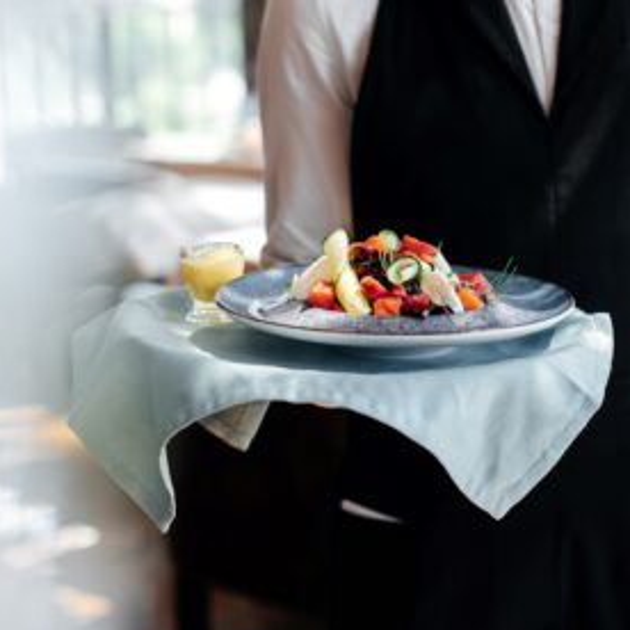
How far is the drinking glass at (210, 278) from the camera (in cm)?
126.7
